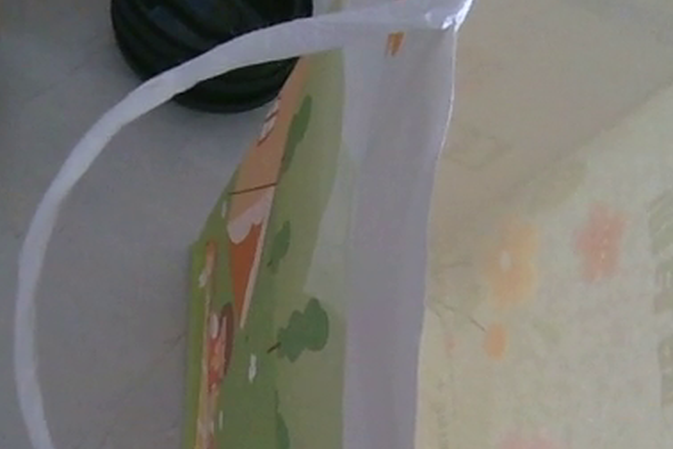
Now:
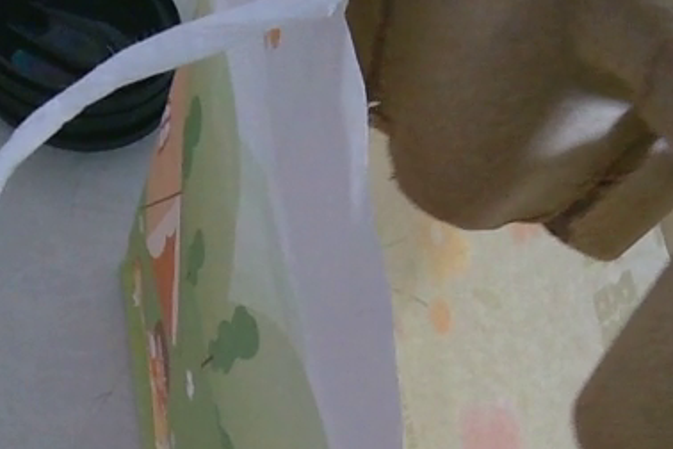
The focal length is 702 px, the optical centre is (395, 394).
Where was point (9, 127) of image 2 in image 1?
[134, 75]
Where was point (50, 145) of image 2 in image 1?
[169, 98]
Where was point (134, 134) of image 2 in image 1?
[248, 103]
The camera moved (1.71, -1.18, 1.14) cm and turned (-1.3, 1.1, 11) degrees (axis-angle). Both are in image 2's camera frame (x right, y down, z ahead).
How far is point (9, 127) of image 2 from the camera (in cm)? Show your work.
In image 1: (134, 75)
Lens distortion: small
With the camera's turn undone = (134, 75) rotated by (1.3, -1.1, -11) degrees = (57, 111)
Shift in x = 57 - 9 = 48 px
Pixels from centre = 57 - 395 = -338 px
Depth = (focal length * move right - pixels from centre * move ahead) / shift = (702 * 1.71 - (-338) * 1.14) / 48 = (1200.42 - (-385.32)) / 48 = 1585.74 / 48 = 33.0 cm
